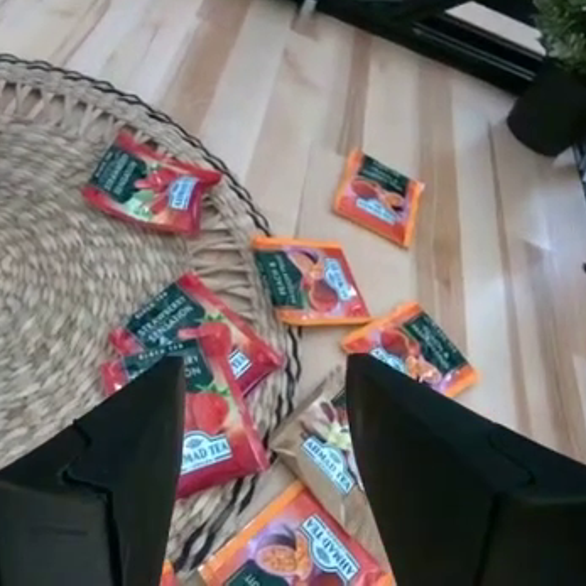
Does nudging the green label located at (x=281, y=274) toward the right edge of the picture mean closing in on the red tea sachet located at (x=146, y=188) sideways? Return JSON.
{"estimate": "no"}

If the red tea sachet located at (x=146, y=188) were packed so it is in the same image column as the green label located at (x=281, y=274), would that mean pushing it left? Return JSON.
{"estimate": "no"}

